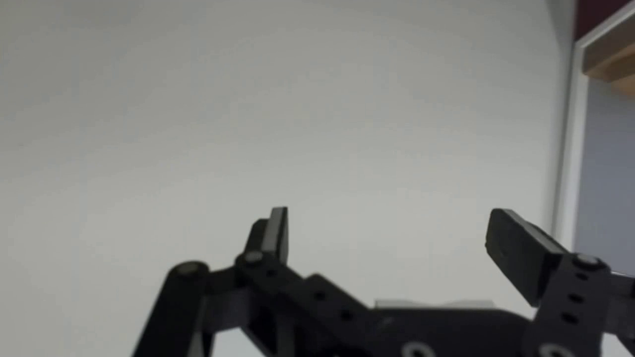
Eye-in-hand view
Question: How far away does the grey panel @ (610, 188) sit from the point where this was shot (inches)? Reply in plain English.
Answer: Relative to the camera, the grey panel @ (610, 188) sits at a depth of 32.4 inches.

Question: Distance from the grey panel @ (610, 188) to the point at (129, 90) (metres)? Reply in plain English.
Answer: The grey panel @ (610, 188) lies at a distance from the point at (129, 90) of about 1.126 metres.

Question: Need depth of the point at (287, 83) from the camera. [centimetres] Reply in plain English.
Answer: Relative to the camera, the point at (287, 83) sits at a depth of 85.5 centimetres.

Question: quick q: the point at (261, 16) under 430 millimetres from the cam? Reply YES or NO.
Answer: NO.

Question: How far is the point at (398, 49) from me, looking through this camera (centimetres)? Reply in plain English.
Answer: Measured from the camera, the point at (398, 49) is 87.6 centimetres away.

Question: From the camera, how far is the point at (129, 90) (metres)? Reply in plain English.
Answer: Looking through the camera, the point at (129, 90) is about 0.852 metres away.

